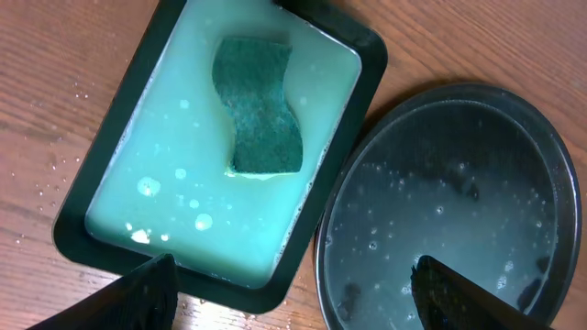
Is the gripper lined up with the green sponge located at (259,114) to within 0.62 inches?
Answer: No
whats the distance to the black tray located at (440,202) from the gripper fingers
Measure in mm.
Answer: 299
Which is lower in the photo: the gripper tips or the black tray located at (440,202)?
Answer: The gripper tips
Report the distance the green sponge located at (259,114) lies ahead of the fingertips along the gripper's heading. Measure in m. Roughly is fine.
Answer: 0.17
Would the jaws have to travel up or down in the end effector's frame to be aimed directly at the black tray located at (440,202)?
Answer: down
